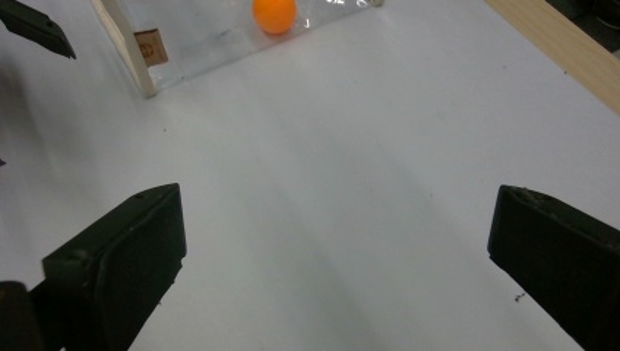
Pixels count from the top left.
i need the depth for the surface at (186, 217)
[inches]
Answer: 8.9 inches.
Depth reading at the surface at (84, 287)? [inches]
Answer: 2.1 inches.
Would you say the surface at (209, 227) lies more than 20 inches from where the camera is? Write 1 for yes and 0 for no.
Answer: 0
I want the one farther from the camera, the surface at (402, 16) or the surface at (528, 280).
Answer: The surface at (402, 16).
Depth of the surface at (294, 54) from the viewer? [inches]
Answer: 11.6 inches.
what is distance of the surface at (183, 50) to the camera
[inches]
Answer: 11.4 inches.
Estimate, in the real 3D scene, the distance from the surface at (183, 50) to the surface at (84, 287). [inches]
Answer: 11.1 inches.
